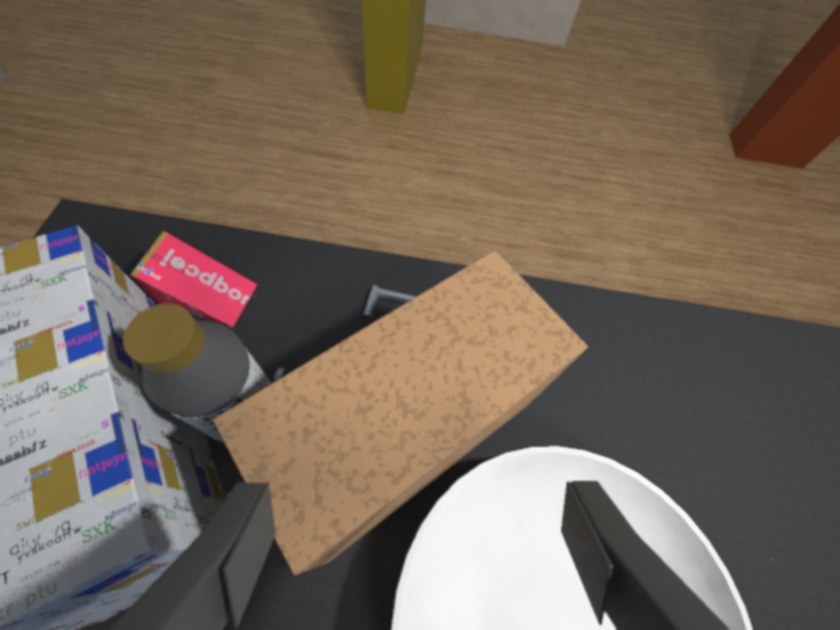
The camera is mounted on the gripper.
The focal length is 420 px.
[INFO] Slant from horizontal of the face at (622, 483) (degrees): 62
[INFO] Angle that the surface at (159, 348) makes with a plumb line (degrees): 90
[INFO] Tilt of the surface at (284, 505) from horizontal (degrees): 0
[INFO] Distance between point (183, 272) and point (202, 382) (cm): 15
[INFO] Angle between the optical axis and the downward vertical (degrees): 28
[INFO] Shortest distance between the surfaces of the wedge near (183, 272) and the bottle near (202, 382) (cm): 4
